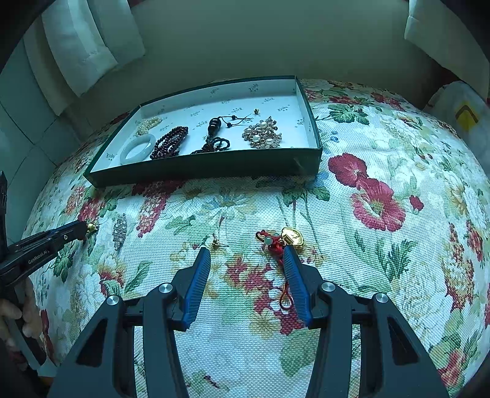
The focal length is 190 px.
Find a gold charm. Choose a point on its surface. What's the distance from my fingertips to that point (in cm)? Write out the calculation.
Where the fingertips would meet: pixel (248, 256), depth ≈ 12.9 cm
Gold charm: pixel (291, 237), depth ≈ 14.0 cm
Forward = object depth − fingertip depth = 14.0 − 12.9 = 1.1 cm
Right of the fingertips ≈ 3.3 cm
Down from the fingertips ≈ -1.2 cm
Distance = √(forward² + right² + down²) = √(1.1² + 3.3² + (-1.2)²) = 3.7 cm
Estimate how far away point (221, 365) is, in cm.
9.8
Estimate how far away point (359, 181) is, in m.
0.166
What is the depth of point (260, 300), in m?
0.124
